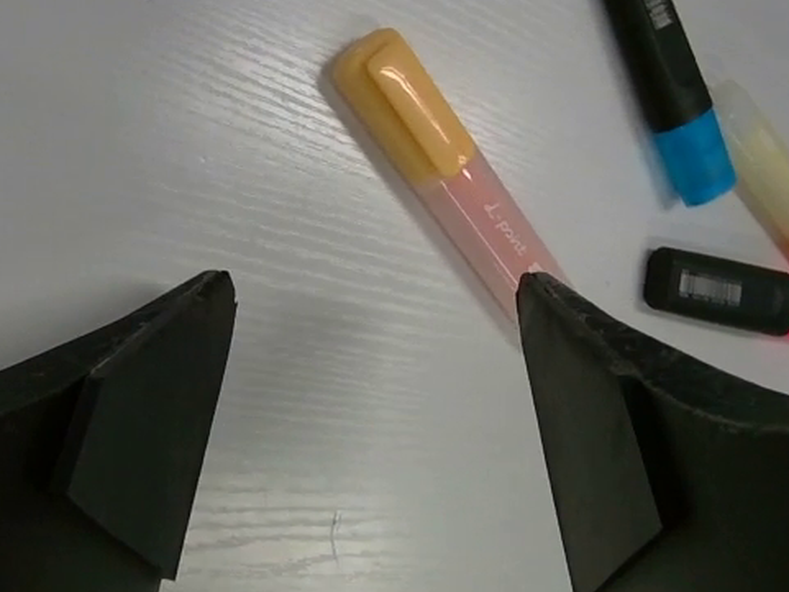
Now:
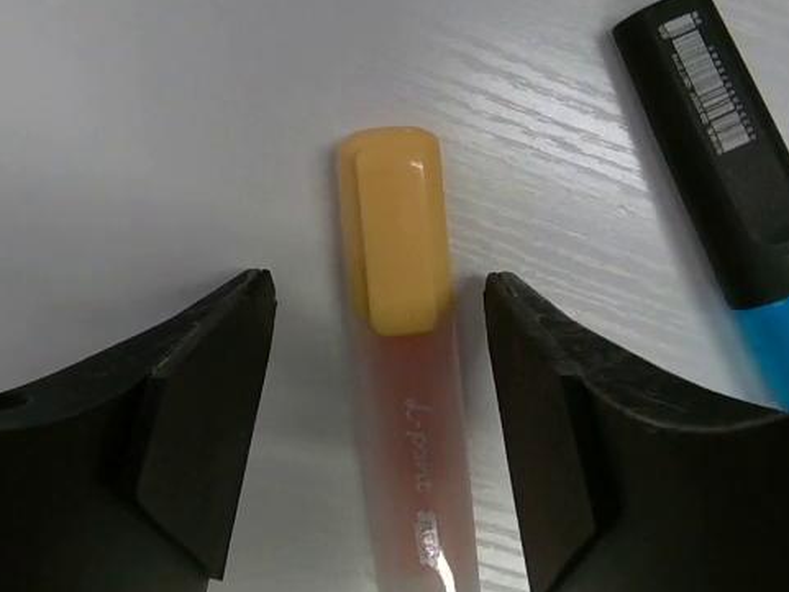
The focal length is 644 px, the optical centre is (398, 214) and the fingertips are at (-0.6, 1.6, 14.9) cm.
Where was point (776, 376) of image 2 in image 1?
[678, 173]
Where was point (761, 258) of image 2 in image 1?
[676, 97]
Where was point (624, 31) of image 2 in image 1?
out of view
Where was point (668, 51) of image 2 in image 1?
out of view
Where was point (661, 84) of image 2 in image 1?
out of view
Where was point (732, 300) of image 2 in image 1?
[656, 126]
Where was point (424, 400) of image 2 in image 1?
[494, 203]
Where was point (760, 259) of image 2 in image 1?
[675, 98]
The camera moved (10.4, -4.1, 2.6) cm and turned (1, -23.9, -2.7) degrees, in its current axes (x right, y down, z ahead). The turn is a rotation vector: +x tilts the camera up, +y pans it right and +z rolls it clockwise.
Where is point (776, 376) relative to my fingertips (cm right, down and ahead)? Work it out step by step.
In image 1: (678, 173)
Lens distortion: small
Without the rotation = (678, 173) rotated by (-1, 23.9, 2.7) degrees = (1100, 198)
Disparity in x = 1100 − 776 = 324 px
Pixels from centre = 1100 − 398 = 702 px
Depth = (focal length × move right − pixels from centre × move ahead) ÷ disparity = (644 × 10.4 − 702 × 2.6) ÷ 324 = (6697.6 − 1825.2) ÷ 324 = 4872.4 ÷ 324 = 15.0 cm
Right of the camera = (x − centre x) × depth ÷ focal length = (776 − 398) × 15.0 ÷ 644 = 8.8 cm
Down from the camera = (y − centre y) × depth ÷ focal length = (376 − 214) × 15.0 ÷ 644 = 3.8 cm
From the fingertips = (right, down, depth) − fingertips = (8.8, 3.8, 15.0) − (-0.6, 1.6, 14.9) = (9.4, 2.2, 0.1) cm
Would the fingertips close on that exact spot? no
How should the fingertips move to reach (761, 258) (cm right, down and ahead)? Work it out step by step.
In image 1: (676, 97)
Lens distortion: small
Without the rotation = (676, 97) rotated by (-1, 23.9, 2.7) degrees = (1101, 95)
Disparity in x = 1101 − 761 = 340 px
Pixels from centre = 1101 − 398 = 703 px
Depth = (focal length × move right − pixels from centre × move ahead) ÷ disparity = (644 × 10.4 − 703 × 2.6) ÷ 340 = (6697.6 − 1827.8) ÷ 340 = 4869.8 ÷ 340 = 14.3 cm
Right of the camera = (x − centre x) × depth ÷ focal length = (761 − 398) × 14.3 ÷ 644 = 8.1 cm
Down from the camera = (y − centre y) × depth ÷ focal length = (258 − 214) × 14.3 ÷ 644 = 1.0 cm
From the fingertips = (right, down, depth) − fingertips = (8.1, 1.0, 14.3) − (-0.6, 1.6, 14.9) = (8.7, -0.6, -0.6) cm
Would the fingertips close on that exact spot? no
